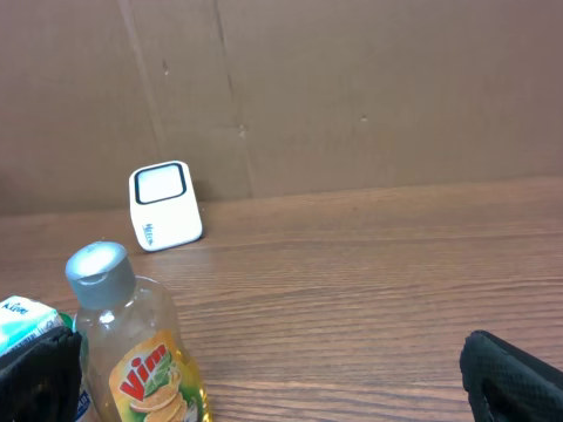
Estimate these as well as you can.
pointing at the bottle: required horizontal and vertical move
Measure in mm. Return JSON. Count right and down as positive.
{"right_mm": -78, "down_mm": 110}
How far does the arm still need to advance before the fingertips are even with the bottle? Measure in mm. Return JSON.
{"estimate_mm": 82}
